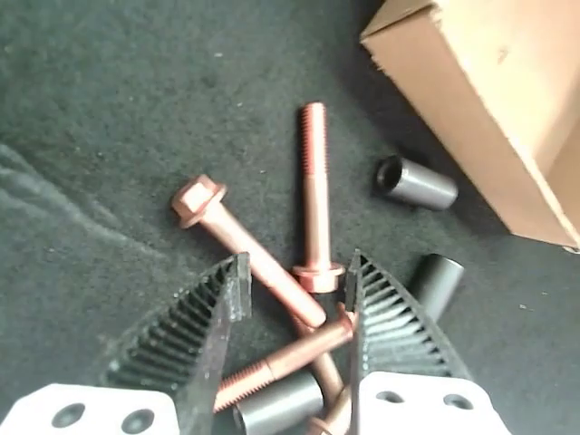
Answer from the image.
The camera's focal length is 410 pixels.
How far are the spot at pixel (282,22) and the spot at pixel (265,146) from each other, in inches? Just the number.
2
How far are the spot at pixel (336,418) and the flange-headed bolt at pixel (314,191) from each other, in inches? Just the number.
4
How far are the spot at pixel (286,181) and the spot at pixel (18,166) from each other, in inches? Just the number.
4
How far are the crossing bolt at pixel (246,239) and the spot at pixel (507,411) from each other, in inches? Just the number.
7
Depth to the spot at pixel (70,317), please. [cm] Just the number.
14
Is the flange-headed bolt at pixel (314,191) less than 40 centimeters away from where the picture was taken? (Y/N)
Y
